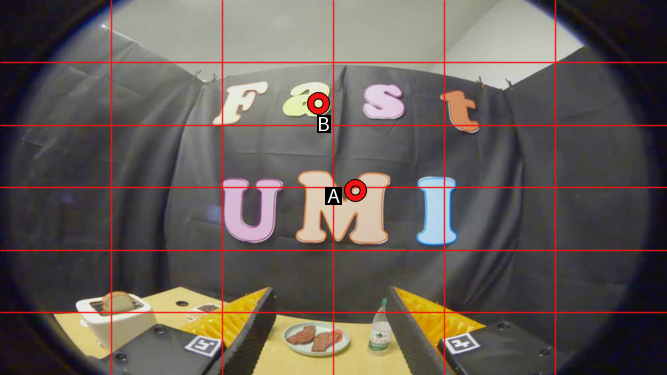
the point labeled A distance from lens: 83.9 centimetres
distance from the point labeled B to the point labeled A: 50.8 centimetres
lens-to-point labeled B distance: 95.9 centimetres
